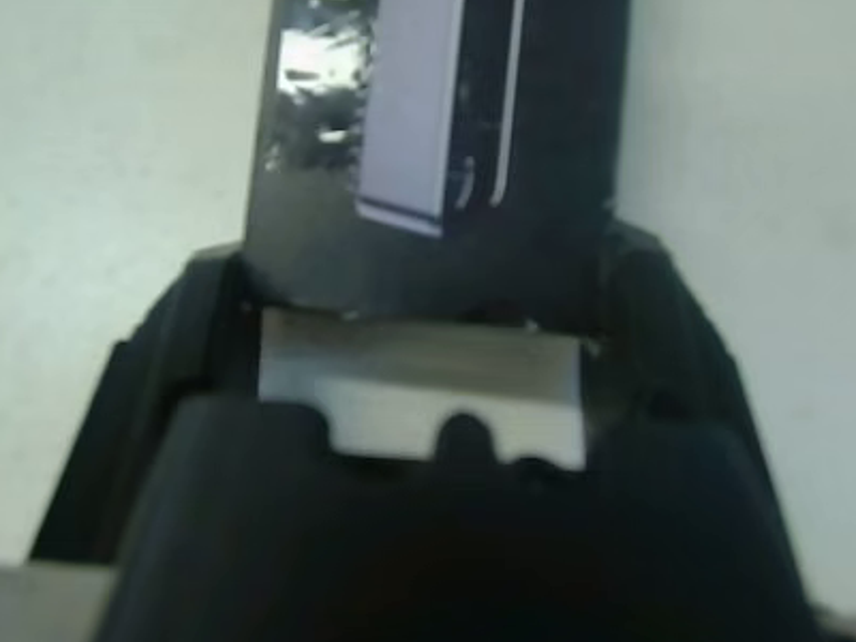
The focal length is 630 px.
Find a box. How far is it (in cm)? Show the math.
Pixel: (448, 56)
Edge pixels: (272, 28), (624, 59)
Apparent span = sqrt((624 - 272)^2 + (59 - 28)^2) = 353 px
Real span: about 5.6 cm
Depth = focal length * real span / apparent span = 630 * 5.6 / 353 = 10.0 cm
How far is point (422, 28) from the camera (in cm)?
9.8
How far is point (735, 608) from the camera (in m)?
0.045
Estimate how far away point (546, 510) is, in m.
0.050
